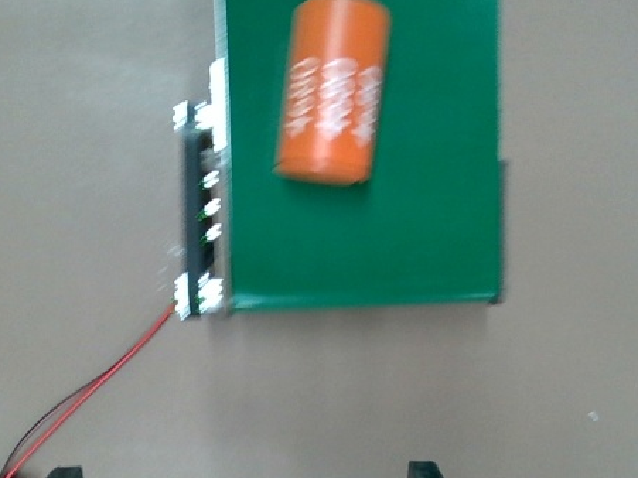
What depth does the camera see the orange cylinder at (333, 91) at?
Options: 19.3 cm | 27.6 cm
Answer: 27.6 cm
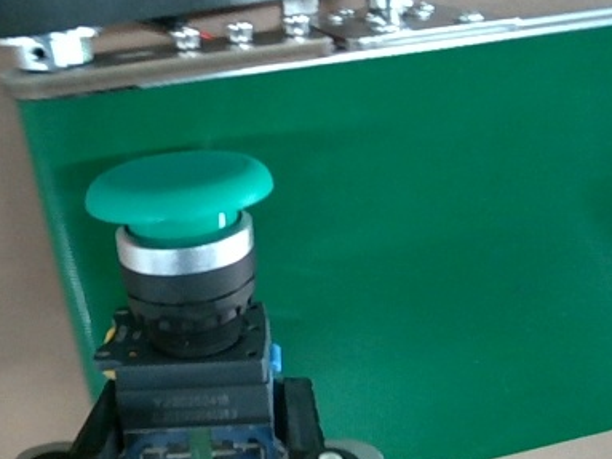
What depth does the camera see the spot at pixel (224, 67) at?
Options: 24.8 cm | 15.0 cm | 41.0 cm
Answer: 15.0 cm
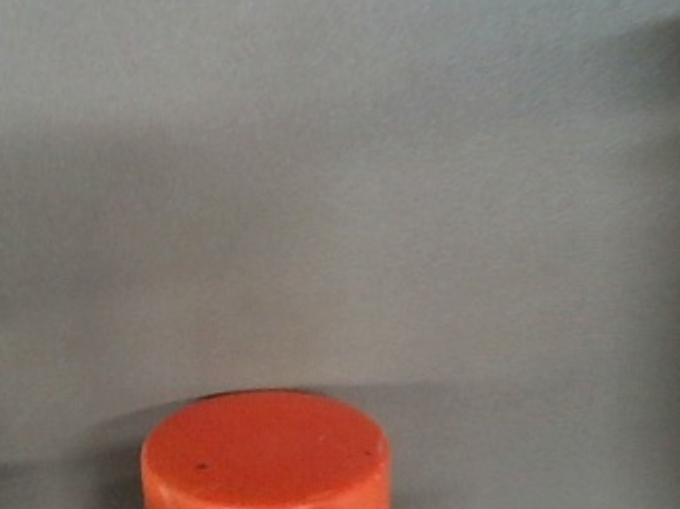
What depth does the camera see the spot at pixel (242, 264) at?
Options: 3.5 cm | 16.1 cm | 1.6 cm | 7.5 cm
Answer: 16.1 cm
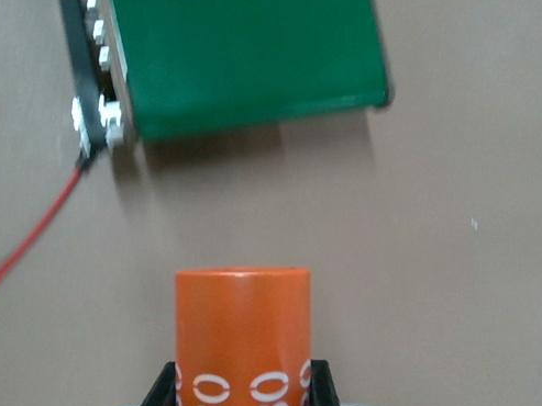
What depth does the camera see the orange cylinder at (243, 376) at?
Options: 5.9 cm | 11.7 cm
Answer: 11.7 cm
